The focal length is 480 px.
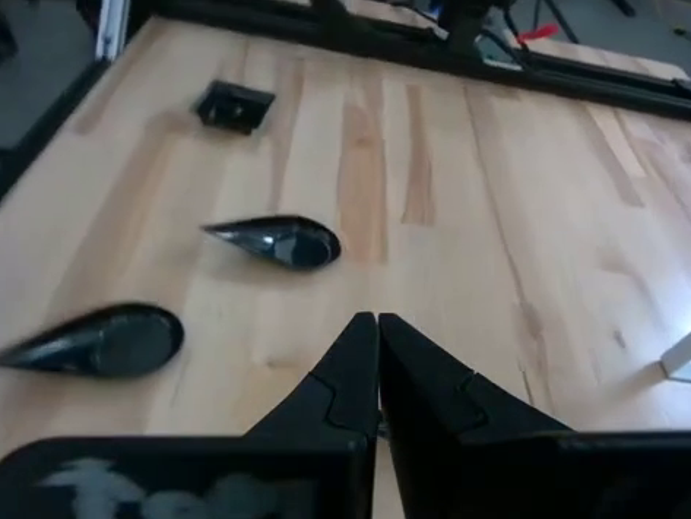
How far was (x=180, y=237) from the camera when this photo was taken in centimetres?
33.1

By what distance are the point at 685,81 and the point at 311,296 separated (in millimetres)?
654

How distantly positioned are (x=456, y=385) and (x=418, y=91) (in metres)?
0.514

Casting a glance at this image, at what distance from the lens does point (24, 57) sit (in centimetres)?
185.9

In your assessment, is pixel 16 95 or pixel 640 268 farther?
pixel 16 95

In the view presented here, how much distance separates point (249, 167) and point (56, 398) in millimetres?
223

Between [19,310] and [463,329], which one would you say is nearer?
[19,310]

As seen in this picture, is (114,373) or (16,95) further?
(16,95)

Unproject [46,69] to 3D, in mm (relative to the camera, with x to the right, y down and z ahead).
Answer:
(-1171, -743, 1834)

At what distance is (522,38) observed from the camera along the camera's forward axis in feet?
1.926

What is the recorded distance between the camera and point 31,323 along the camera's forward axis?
0.268 m

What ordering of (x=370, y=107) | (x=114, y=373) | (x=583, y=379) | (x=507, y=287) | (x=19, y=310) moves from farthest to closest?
1. (x=370, y=107)
2. (x=507, y=287)
3. (x=583, y=379)
4. (x=19, y=310)
5. (x=114, y=373)

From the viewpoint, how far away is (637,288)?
1.260 ft

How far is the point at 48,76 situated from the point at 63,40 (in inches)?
12.11

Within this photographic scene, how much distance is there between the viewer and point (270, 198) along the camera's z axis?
1.233ft

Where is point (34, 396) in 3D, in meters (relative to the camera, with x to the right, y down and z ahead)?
(-0.161, 0.071, 0.243)

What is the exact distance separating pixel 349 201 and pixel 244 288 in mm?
124

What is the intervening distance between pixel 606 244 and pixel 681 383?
0.431 ft

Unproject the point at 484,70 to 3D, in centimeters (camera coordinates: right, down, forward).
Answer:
(16.8, -22.9, 57.5)

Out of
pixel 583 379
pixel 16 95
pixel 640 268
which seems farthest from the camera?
pixel 16 95

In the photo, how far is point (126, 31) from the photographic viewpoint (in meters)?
0.494

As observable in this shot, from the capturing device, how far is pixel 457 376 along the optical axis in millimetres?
74

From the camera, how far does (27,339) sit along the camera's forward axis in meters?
0.243
